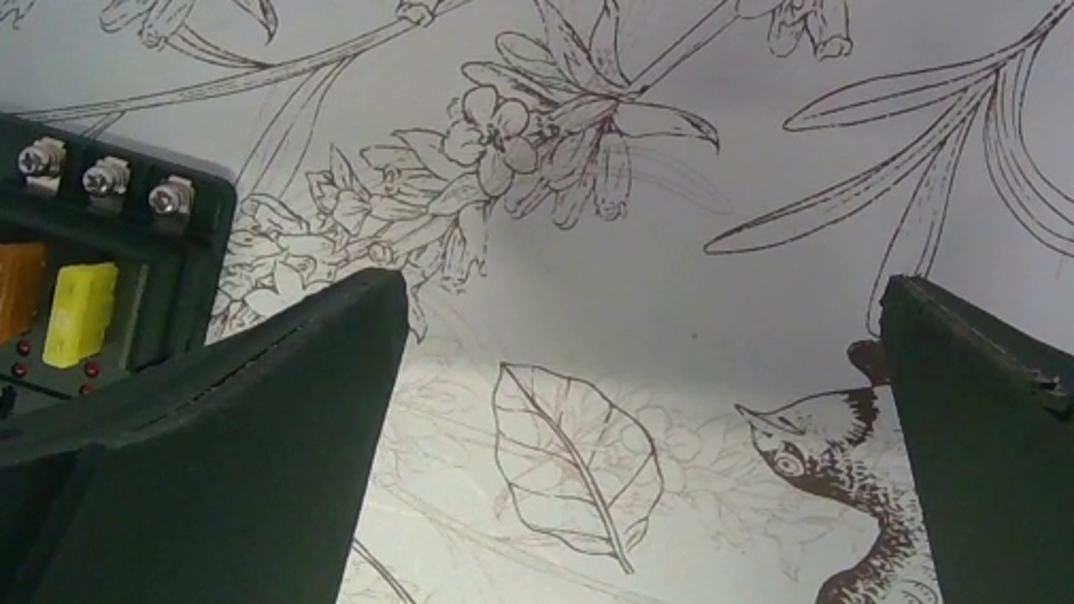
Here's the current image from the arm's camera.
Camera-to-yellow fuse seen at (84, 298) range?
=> about 6.2 inches
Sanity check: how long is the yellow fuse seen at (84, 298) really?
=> about 0.7 inches
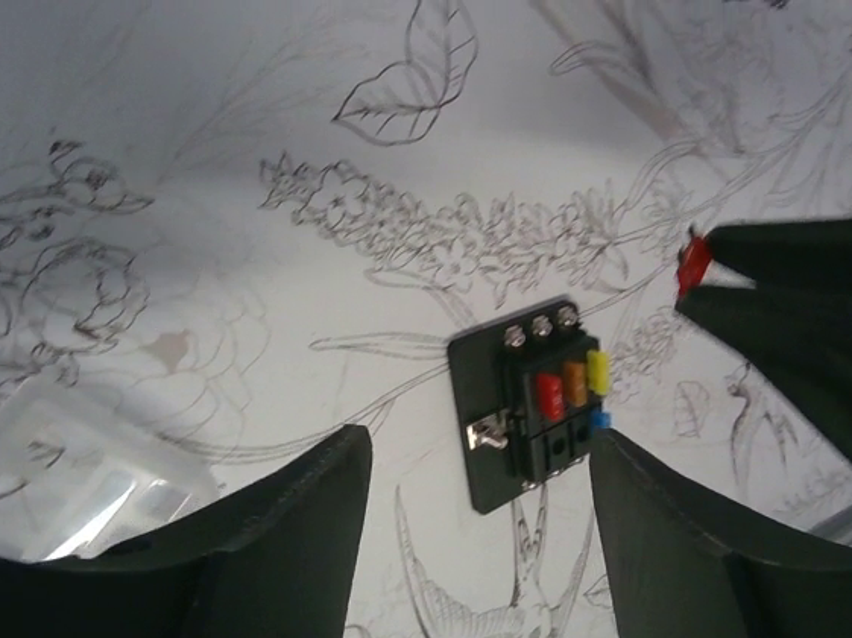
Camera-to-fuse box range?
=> about 9.8 inches
